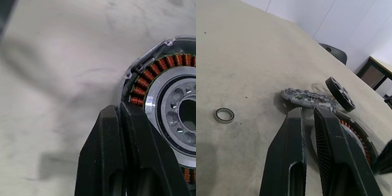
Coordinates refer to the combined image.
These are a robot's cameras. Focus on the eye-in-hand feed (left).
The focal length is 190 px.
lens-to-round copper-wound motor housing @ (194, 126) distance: 113 millimetres
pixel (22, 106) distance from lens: 130 millimetres
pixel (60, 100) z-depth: 135 millimetres
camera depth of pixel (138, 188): 61 millimetres
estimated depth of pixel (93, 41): 150 millimetres
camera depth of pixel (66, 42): 145 millimetres
